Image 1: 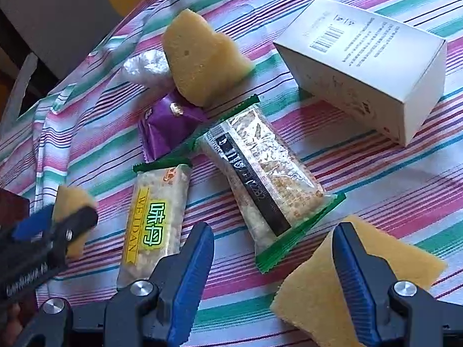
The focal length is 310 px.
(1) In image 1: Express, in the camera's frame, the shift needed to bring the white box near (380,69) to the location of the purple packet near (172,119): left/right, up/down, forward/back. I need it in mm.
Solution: Left by 133 millimeters, down by 19 millimeters, forward by 80 millimeters.
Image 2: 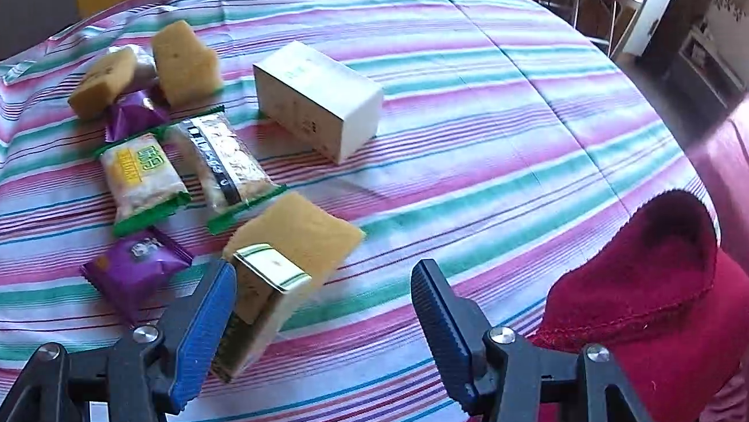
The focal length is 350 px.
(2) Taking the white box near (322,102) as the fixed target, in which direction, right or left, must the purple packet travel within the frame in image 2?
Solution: Right.
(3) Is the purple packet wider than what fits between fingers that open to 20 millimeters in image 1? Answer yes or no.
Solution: Yes.
